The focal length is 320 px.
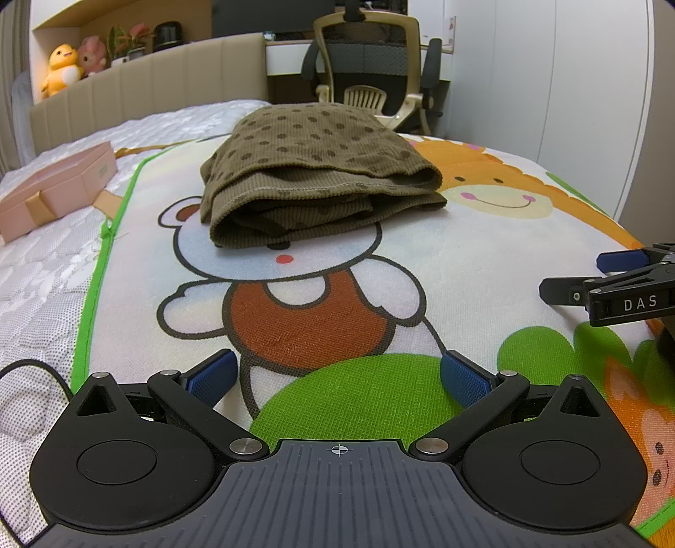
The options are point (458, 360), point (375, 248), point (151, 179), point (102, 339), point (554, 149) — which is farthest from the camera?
point (554, 149)

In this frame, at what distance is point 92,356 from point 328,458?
167 mm

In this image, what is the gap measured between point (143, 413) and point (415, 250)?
20.9cm

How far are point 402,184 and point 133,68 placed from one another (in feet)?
5.088

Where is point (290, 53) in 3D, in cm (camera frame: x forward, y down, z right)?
(116.0, -103.4, -21.7)

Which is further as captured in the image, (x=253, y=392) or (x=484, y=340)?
(x=484, y=340)

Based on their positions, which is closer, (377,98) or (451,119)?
(377,98)

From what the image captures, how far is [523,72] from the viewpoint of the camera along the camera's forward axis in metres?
0.783

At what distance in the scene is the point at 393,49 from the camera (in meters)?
1.118

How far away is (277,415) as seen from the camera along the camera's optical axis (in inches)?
5.17

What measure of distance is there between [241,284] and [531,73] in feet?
3.733

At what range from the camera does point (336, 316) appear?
18.4cm

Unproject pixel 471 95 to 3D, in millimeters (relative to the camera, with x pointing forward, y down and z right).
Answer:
(1166, -838, 602)

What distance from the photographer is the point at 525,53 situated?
2.405ft

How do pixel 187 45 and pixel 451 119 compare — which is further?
pixel 451 119

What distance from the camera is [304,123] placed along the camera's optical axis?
0.970 ft

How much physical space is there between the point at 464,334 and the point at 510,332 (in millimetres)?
32

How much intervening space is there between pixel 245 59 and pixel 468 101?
1.025 m

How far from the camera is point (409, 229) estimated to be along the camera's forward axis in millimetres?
263

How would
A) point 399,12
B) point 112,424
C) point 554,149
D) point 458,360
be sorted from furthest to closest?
1. point 399,12
2. point 554,149
3. point 458,360
4. point 112,424

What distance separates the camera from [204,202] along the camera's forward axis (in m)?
0.266

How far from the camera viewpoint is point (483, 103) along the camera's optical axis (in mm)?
1093

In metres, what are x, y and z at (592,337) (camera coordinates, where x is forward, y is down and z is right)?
(0.164, 0.039, 0.174)
